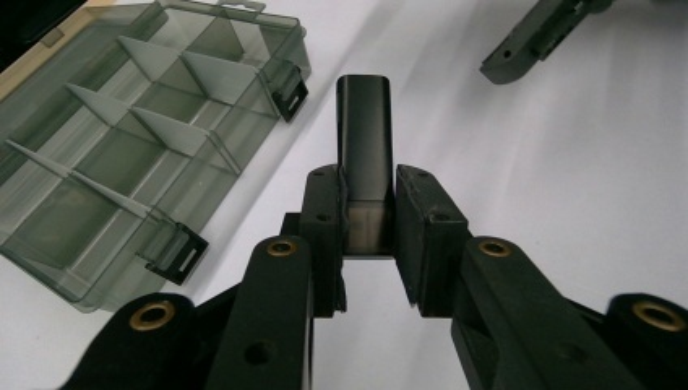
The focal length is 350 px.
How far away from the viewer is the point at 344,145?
10.0 cm

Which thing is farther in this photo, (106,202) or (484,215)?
(106,202)

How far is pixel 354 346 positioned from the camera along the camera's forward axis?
6.34 inches

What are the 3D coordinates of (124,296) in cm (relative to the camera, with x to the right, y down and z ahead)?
(-10.5, 4.8, 16.7)

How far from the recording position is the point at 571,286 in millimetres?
158

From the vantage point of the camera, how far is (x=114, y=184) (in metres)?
0.214

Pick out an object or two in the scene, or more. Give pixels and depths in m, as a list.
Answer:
- black rectangular block (364, 138): 0.100 m

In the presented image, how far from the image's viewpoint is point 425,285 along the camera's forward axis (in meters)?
0.080

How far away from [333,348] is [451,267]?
10.4 centimetres

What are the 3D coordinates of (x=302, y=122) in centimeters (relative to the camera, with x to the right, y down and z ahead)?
(-2.8, -4.8, 23.5)

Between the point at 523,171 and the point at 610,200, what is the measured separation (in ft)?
0.140

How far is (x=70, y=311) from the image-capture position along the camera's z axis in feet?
0.639

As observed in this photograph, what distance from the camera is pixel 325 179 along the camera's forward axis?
0.315 ft

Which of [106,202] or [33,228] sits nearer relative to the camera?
[33,228]

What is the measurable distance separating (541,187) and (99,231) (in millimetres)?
257

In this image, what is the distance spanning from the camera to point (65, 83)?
22.8 centimetres

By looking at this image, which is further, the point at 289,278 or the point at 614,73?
the point at 614,73

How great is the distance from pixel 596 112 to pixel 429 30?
0.126 m
